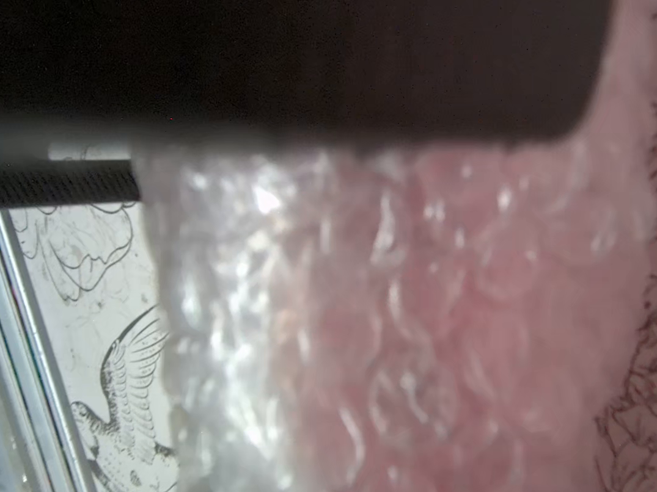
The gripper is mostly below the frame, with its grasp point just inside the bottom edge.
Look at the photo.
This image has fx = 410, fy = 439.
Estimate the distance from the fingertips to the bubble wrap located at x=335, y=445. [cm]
About 5.0 cm.
